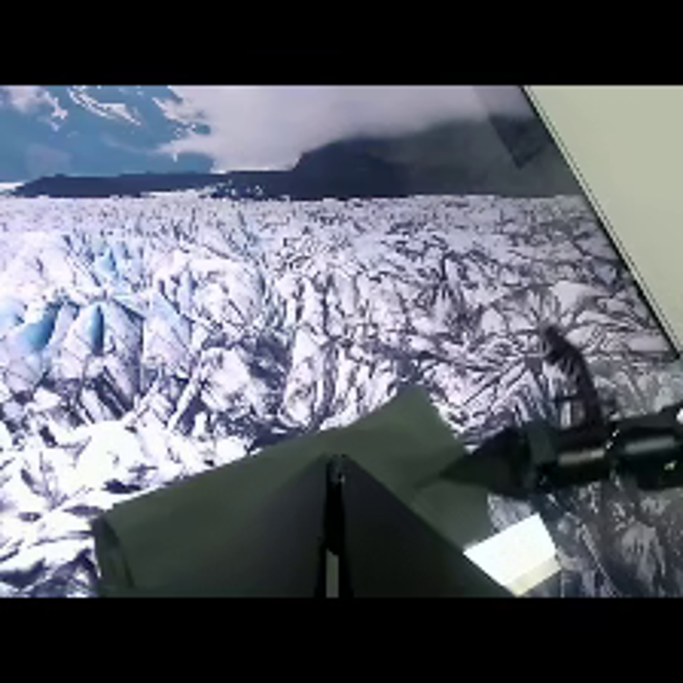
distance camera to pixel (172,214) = 30 inches
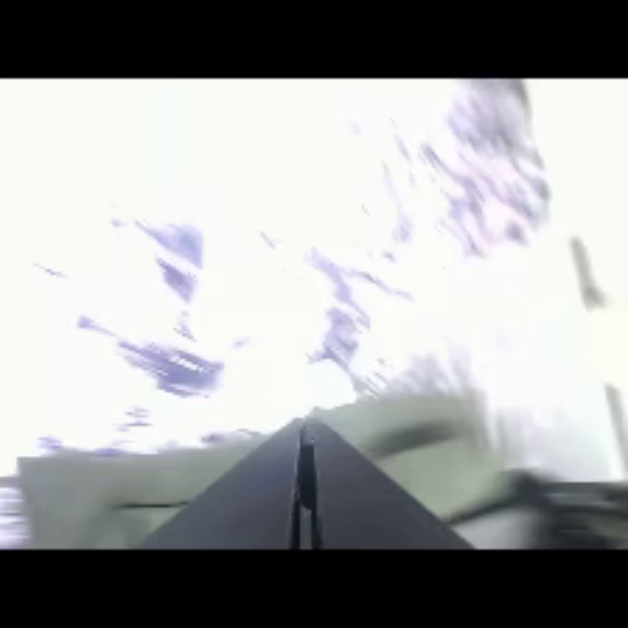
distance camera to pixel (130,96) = 19 inches
